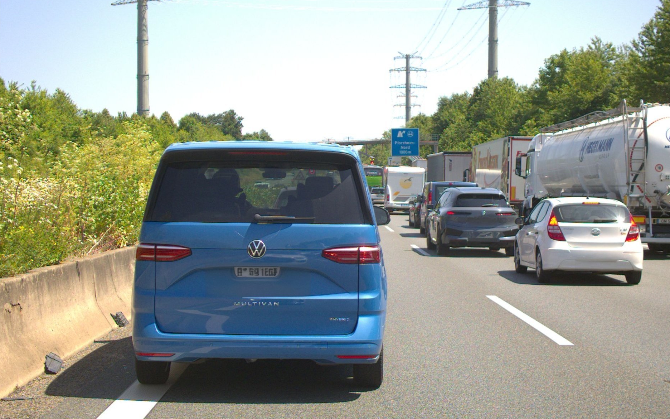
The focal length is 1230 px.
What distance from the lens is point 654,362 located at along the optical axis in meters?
11.2

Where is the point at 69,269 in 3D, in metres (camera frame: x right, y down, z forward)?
(-2.46, 0.55, 11.32)

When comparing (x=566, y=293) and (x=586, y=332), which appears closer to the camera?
(x=586, y=332)

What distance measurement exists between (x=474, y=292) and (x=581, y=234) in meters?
2.55

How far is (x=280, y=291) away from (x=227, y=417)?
0.98 metres

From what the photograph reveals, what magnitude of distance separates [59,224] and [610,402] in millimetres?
5776

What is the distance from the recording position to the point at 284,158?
28.4 feet

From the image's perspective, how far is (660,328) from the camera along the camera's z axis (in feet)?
46.3

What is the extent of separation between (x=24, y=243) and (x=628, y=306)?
9473mm

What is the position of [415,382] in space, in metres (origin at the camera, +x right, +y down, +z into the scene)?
(0.65, 1.38, 9.84)

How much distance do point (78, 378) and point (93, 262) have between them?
9.44ft

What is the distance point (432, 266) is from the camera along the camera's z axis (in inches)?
1001

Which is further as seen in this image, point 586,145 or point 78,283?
point 586,145

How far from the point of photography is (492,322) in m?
14.5

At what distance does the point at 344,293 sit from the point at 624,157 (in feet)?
76.5

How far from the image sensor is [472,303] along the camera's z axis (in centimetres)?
1699

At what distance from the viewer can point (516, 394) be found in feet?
30.8

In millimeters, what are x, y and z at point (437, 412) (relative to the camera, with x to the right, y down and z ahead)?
(711, 1396, 8504)

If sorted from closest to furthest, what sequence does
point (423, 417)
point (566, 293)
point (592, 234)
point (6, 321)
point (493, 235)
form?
point (423, 417)
point (6, 321)
point (566, 293)
point (592, 234)
point (493, 235)

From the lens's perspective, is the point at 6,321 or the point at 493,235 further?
the point at 493,235

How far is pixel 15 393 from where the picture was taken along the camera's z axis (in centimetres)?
878

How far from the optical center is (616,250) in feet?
66.4

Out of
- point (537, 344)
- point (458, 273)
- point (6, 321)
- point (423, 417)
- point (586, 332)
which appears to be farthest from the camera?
point (458, 273)
